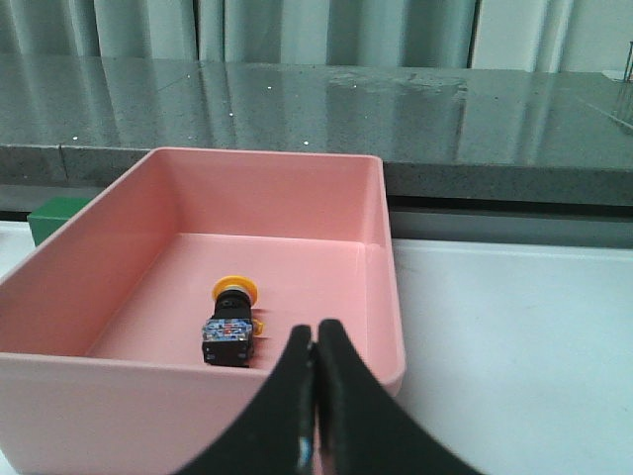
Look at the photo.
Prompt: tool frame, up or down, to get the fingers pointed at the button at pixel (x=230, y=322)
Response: Down.

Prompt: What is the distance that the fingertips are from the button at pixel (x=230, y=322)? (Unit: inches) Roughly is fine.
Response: Approximately 10 inches.

